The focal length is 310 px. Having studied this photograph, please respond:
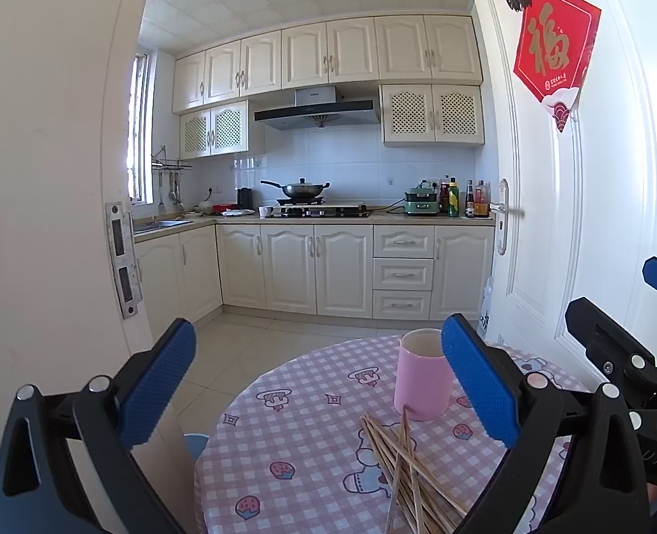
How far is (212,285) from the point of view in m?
2.252

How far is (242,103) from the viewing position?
2175mm

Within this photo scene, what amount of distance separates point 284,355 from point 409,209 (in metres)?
1.252

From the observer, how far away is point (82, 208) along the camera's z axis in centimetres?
23.5

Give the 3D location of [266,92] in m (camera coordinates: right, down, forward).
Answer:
(-0.469, -1.318, 2.027)

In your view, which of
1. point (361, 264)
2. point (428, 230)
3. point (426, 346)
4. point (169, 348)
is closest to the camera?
point (169, 348)

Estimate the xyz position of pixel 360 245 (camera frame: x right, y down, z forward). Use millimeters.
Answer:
(213, -143, 2005)

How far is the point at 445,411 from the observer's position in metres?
0.380

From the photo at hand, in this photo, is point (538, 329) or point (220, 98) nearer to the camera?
point (538, 329)

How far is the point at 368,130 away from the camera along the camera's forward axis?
7.467 feet

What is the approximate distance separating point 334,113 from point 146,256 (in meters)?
1.541

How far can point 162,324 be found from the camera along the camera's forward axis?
66.84 inches

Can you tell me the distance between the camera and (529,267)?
74.5 centimetres

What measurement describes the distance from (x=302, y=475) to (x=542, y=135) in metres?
0.868

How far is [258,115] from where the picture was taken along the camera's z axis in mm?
2013

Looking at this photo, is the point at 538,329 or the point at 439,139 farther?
the point at 439,139

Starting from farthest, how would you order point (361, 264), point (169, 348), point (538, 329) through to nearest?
point (361, 264) > point (538, 329) > point (169, 348)

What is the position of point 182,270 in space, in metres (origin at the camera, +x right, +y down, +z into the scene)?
(-0.972, 0.042, 1.882)

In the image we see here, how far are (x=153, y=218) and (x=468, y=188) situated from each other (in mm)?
2431

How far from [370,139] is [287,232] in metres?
1.019

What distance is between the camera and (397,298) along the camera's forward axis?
204.5 centimetres

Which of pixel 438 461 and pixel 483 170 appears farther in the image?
pixel 483 170

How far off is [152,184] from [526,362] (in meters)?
2.643
